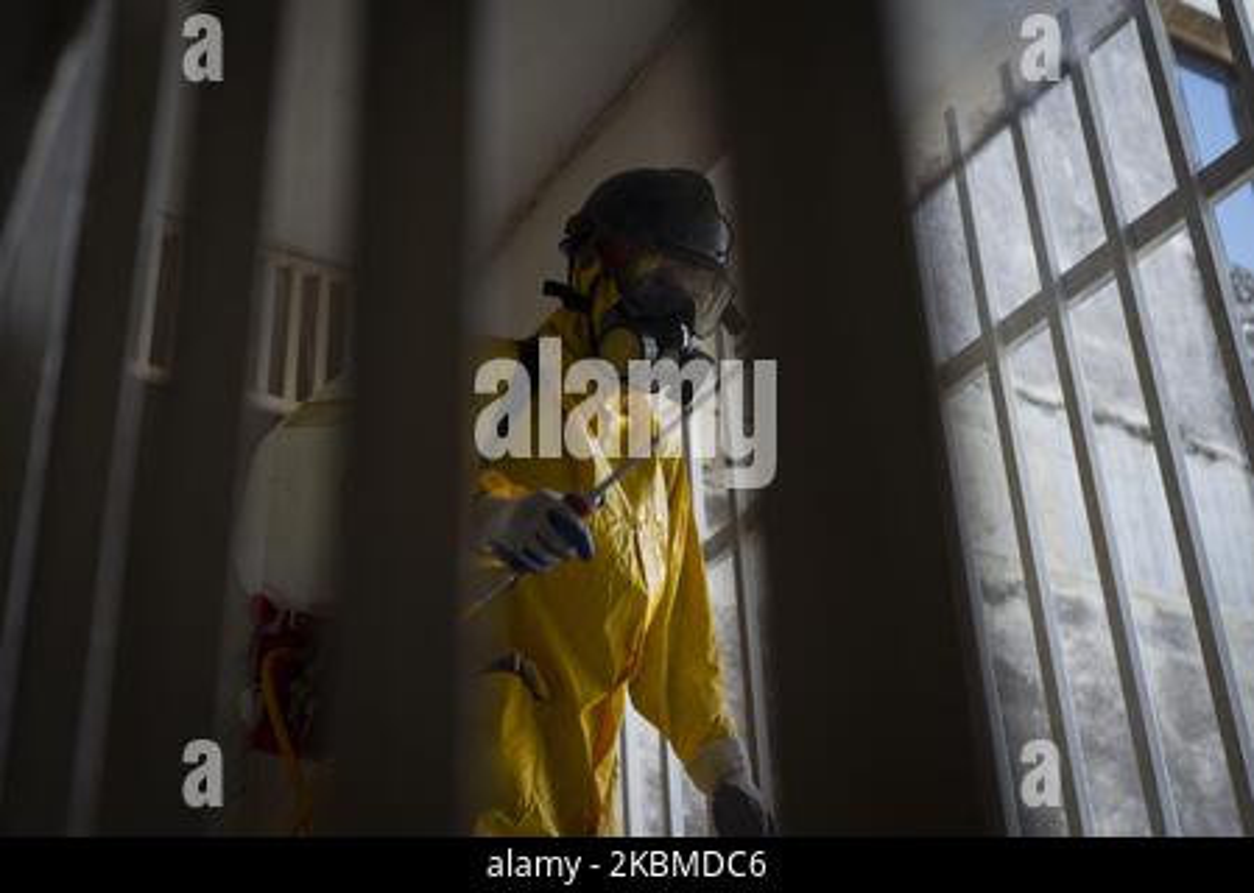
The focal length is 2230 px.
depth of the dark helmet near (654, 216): 364 cm
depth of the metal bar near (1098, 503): 370 cm
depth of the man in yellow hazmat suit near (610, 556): 368 cm
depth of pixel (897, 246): 196 cm
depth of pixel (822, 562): 192 cm
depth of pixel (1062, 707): 356 cm
